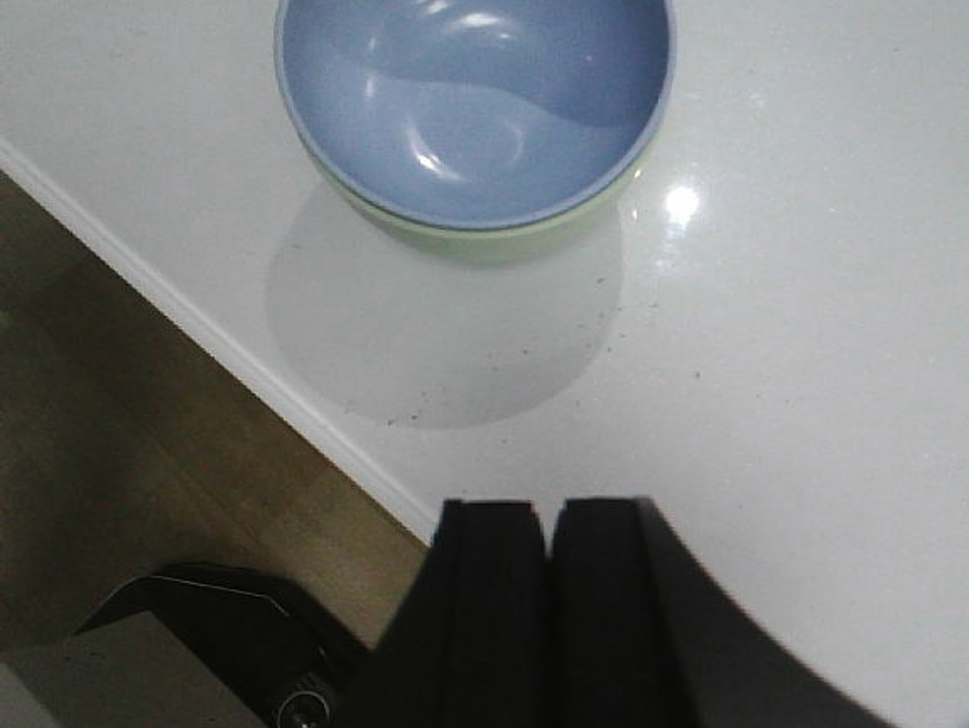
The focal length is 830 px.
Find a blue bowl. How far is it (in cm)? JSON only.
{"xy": [470, 93], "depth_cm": 34.1}
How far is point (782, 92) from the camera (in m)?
0.367
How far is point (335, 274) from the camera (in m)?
0.333
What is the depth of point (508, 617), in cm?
8.8
